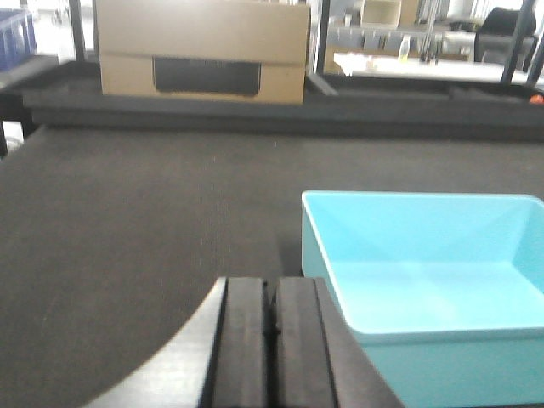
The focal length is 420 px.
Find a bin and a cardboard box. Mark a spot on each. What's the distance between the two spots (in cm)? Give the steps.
Bin: pixel (426, 273), depth ≈ 54.6 cm
Cardboard box: pixel (201, 48), depth ≈ 89.6 cm
Offset in the image plane ≈ 52.7 cm
Depth offset = 89.6 - 54.6 = 35.0 cm
Straight-line distance = √(offset in the image plane² + depth offset²) = √(52.7² + 35.0²) = 63.3 cm
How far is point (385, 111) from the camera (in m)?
1.024
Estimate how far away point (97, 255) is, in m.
0.519
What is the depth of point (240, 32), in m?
0.921
